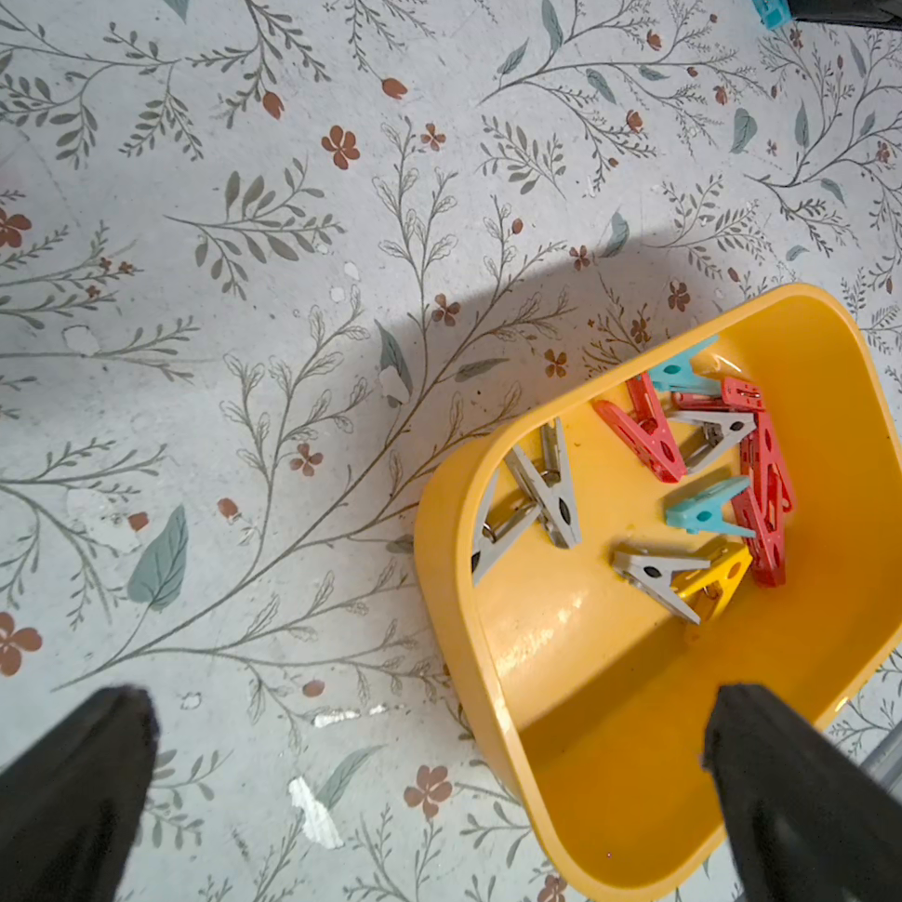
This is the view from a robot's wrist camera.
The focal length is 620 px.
What's the forward offset of the red clothespin at (643, 427) from the fingertips along the tool axis?
A. 198 mm
B. 42 mm
C. 92 mm
Answer:
A. 198 mm
How far is the grey clothespin at (543, 484) beyond where the jaws currently end, along the gripper axis?
A. 91 mm
B. 165 mm
Answer:
B. 165 mm
How far apart sideways are the gripper tips and the grey clothespin at (543, 484), and in what direction?
A. left 39 mm
B. right 39 mm
Answer:
B. right 39 mm
Distance from the jaw tips to the shallow yellow plastic storage box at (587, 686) along the approach axis?
A. 356 mm
B. 213 mm
C. 127 mm
Answer:
C. 127 mm
After a 300 mm push forward along its pointing axis, is the end effector still shy of the teal clothespin at (698, 512)?
A. No
B. Yes
Answer:
A. No
Relative to my fingertips, how far to the side is the teal clothespin at (698, 512)?
A. left 123 mm
B. right 123 mm
Answer:
B. right 123 mm
Sighting down the gripper, is the red clothespin at (643, 427) within 50 mm of that line?
A. No
B. Yes
Answer:
A. No
